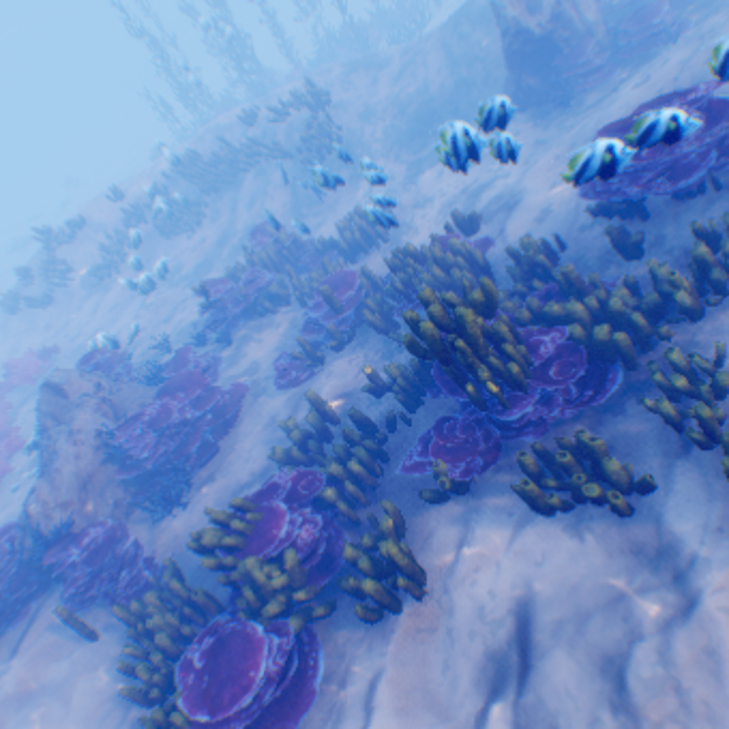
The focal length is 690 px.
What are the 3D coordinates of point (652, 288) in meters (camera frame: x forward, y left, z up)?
(7.15, -3.08, 0.80)

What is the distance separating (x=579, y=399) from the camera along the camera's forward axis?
7.08 metres

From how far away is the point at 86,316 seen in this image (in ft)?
71.3

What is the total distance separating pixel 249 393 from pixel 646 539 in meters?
7.98

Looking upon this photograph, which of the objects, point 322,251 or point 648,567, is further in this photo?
point 322,251

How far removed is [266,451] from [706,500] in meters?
6.60

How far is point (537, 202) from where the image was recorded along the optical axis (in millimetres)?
10501

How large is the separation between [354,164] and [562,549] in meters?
14.0

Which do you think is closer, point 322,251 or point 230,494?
point 230,494

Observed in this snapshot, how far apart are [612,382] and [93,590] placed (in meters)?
7.60

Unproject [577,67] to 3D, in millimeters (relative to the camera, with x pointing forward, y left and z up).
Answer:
(14482, -4556, 6264)

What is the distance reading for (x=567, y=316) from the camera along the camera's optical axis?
7350 mm

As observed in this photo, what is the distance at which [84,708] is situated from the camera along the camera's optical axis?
8.49 metres

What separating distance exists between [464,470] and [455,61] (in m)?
13.8

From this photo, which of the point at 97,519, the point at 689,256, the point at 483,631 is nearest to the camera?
the point at 483,631

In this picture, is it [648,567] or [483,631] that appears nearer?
[648,567]

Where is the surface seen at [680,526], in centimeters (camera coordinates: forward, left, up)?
(582, -278, -143)

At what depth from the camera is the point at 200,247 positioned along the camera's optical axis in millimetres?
20837

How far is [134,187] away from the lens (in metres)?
23.4

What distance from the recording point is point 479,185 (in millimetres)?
13780

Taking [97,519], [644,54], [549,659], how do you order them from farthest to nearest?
[644,54]
[97,519]
[549,659]

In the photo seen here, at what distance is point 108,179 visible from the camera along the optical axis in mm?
44990

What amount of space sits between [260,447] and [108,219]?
603 inches
